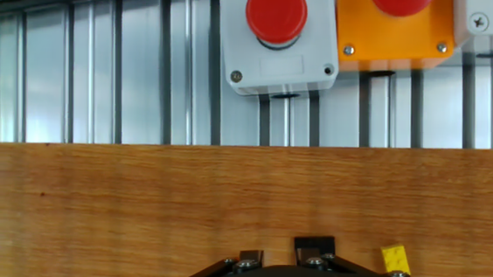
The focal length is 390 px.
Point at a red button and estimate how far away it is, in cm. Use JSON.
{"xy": [275, 17], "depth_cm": 22.0}
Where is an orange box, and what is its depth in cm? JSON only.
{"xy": [398, 40], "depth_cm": 25.0}
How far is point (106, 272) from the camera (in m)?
0.32
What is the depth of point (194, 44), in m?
0.32
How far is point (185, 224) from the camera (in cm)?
31.9
